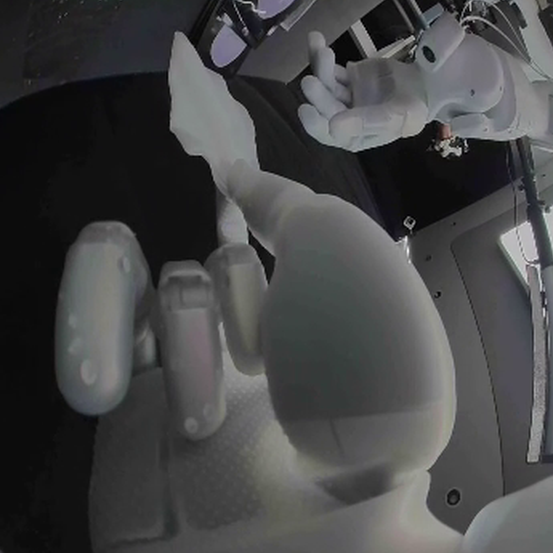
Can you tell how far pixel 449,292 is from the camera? approx. 60.5 inches
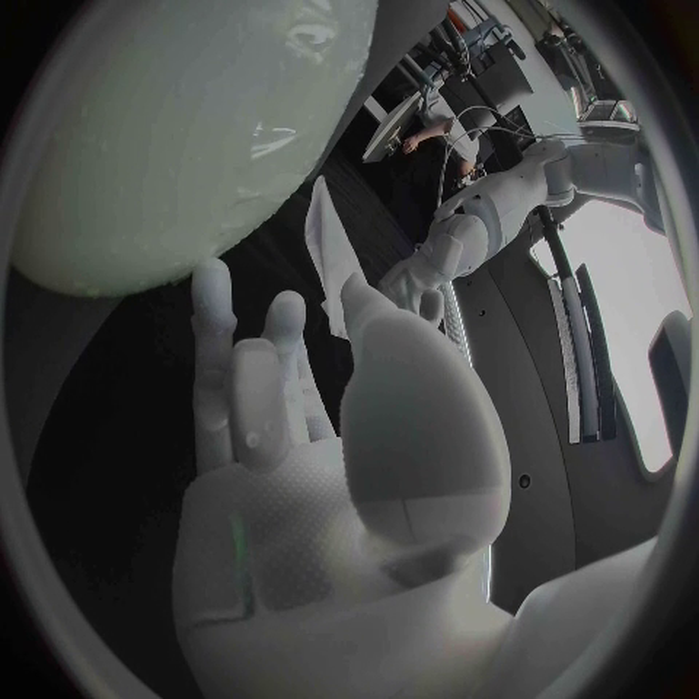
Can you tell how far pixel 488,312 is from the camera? approx. 64.0 inches
